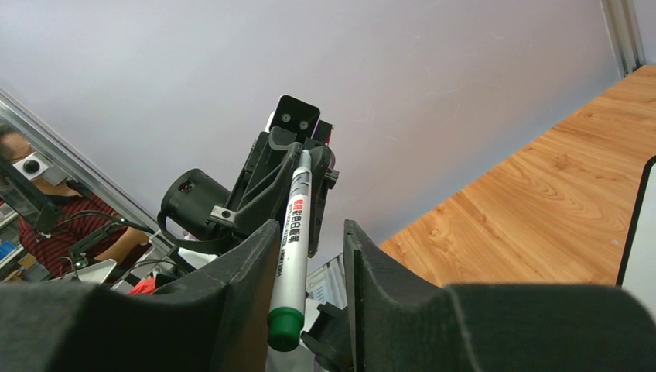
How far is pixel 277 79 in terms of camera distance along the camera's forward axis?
633 millimetres

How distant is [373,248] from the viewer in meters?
0.108

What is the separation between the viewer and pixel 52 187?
0.626 m

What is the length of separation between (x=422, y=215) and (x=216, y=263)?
762mm

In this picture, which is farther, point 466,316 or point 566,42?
point 566,42

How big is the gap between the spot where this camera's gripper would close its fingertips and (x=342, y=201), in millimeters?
615

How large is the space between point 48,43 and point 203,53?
0.837 feet

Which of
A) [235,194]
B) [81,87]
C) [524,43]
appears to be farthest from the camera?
[524,43]

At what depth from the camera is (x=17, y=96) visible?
587mm

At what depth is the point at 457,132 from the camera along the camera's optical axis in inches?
28.62

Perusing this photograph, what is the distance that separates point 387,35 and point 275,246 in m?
0.599

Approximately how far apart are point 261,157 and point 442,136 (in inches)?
22.19

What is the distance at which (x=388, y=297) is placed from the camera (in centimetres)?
6.4

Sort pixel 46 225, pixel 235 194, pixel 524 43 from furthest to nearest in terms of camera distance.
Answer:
1. pixel 524 43
2. pixel 46 225
3. pixel 235 194

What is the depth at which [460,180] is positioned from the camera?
779 millimetres

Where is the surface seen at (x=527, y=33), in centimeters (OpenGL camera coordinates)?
(40.6, 30.0, -65.8)

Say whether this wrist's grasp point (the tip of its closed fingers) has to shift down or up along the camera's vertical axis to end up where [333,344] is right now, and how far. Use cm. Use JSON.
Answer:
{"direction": "down", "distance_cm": 19.8}

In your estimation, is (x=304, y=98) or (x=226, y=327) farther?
(x=304, y=98)

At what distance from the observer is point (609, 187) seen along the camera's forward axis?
52.4 cm

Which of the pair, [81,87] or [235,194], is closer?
[235,194]

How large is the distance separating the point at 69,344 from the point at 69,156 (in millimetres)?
750

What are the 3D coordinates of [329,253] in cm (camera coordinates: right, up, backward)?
(1.2, -17.1, -82.0)

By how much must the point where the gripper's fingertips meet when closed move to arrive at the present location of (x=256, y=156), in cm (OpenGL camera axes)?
(-5.0, 4.2, -12.0)

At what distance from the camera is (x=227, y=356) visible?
0.073 m

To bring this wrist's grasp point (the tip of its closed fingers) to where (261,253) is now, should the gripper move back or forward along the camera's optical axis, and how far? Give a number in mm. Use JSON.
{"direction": "back", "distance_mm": 43}

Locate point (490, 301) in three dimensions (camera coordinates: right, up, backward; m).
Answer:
(0.017, -0.012, -0.034)

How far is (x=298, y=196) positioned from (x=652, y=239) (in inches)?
15.00
